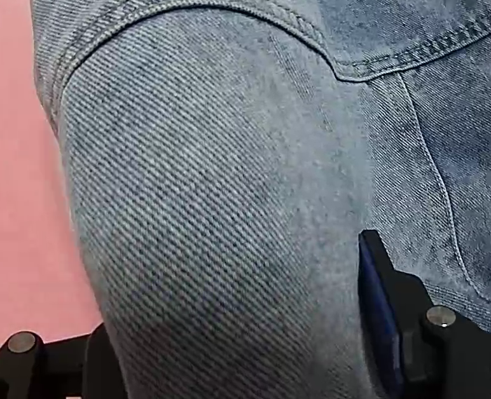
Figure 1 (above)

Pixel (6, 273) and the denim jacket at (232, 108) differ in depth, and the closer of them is the denim jacket at (232, 108).
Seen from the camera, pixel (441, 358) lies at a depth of 6.5 centimetres.
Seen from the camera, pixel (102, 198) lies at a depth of 6.7 centimetres.
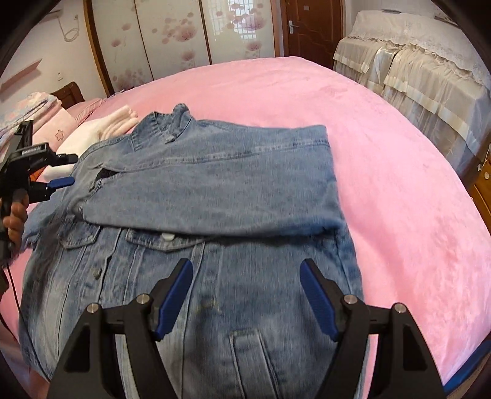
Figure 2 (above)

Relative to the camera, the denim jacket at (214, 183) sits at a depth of 23.2 centimetres.
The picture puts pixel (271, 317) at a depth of 12.9 centimetres.
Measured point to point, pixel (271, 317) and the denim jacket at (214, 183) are 16.6 centimetres apart.
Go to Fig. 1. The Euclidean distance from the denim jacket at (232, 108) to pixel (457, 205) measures 12.7 centimetres.
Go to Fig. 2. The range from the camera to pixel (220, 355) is 11.2 centimetres.
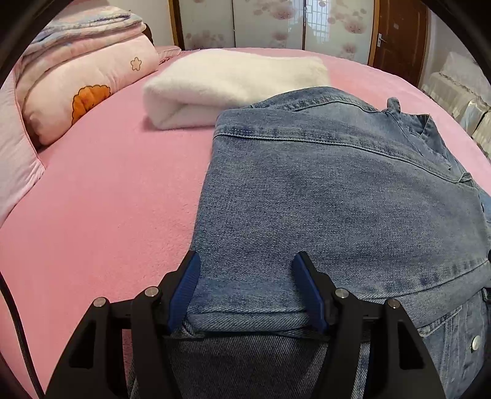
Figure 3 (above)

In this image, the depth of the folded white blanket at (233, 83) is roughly 17.7 centimetres.
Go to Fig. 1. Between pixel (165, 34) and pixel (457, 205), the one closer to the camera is pixel (165, 34).
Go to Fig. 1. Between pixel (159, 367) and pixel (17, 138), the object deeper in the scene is pixel (17, 138).
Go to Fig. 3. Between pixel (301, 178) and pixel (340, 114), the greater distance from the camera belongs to pixel (340, 114).
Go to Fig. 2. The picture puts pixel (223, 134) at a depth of 30.8 centimetres.
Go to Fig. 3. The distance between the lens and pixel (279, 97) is 17.9 centimetres.
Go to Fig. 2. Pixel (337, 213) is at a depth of 17.1 centimetres.
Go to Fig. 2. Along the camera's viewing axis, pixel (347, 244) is 16.3 centimetres out.
